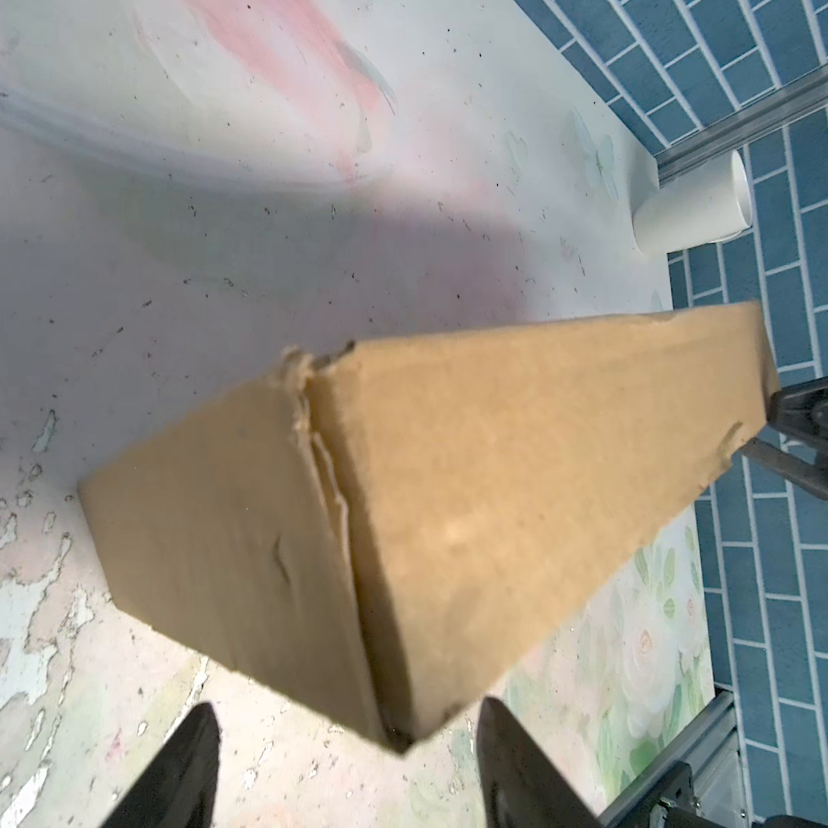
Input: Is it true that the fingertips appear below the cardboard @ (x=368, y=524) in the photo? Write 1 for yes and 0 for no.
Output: 1
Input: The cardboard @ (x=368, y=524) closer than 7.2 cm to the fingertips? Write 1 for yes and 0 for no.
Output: 1
